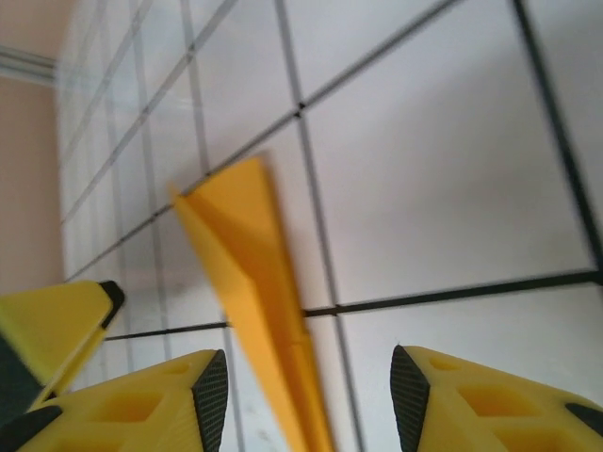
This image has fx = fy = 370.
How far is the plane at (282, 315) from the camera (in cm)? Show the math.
True span: about 14.9 cm
Endpoints: (215, 175), (325, 405)
Span in the image = sqrt((325 - 215)^2 + (405 - 175)^2) = 255 px
Distance from the camera = focal length * true span / span in the image = 370 * 14.9 / 255 = 21.6 cm
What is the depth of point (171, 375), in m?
0.075
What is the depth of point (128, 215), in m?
0.382
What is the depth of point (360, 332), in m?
0.159
